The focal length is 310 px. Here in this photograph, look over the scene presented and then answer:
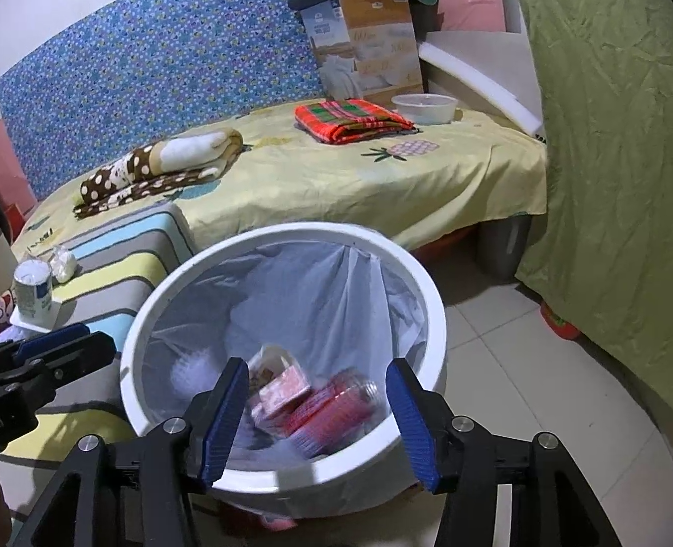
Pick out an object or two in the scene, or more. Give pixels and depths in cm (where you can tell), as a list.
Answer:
- red drink can (337, 407): 25.2 cm
- white foam net (195, 364)
- pink carton (285, 390): 27.7 cm

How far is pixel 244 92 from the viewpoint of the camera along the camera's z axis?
1197mm

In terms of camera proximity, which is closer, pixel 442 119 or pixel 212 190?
pixel 212 190

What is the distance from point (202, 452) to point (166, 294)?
220 mm

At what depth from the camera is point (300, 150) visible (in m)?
0.732

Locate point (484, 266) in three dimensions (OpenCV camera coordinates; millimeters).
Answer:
(483, -28, 922)

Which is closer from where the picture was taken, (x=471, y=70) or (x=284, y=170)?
(x=284, y=170)

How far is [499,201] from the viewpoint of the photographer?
64.8 cm

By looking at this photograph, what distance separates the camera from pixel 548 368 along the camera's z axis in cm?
65.5

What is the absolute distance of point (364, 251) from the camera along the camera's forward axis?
0.274m

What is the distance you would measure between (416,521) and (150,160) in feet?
3.352

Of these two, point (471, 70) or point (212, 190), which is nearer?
point (212, 190)

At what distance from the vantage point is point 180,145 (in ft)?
2.086

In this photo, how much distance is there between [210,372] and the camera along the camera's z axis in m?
0.284

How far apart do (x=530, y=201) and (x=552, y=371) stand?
0.446m

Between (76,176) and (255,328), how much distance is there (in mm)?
1531

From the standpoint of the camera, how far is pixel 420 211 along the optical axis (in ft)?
2.034

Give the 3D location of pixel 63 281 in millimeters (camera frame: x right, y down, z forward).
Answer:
(-361, 5, 289)
